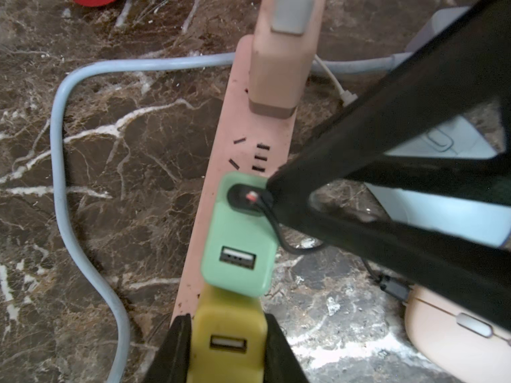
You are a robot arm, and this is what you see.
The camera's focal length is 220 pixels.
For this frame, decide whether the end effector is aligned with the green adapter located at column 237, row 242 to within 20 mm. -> no
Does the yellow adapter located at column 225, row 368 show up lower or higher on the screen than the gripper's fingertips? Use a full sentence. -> In the shot, the yellow adapter located at column 225, row 368 appears lower than the gripper's fingertips.
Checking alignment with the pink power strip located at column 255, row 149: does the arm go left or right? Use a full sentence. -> To reach the pink power strip located at column 255, row 149, the hand has to go right.
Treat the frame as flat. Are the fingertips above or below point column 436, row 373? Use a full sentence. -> In the frame, the fingertips are above point column 436, row 373.
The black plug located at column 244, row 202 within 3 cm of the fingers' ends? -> no
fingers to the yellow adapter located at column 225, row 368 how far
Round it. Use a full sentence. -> Measured at the fingertips, my distance to the yellow adapter located at column 225, row 368 is 2 cm.
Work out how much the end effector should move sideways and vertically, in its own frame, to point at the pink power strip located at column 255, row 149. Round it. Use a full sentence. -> To line the gripper up with the pink power strip located at column 255, row 149 in its own frame, it should move 2 cm right and 5 cm up.
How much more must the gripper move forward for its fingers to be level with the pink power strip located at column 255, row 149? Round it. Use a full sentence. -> The remaining forward travel before the fingers are even with the pink power strip located at column 255, row 149 is 7 cm.
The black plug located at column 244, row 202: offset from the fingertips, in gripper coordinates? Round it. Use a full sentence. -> The fingertips will meet the black plug located at column 244, row 202 after a gripper-frame move of 1 cm right, 5 cm up and 1 cm forward.
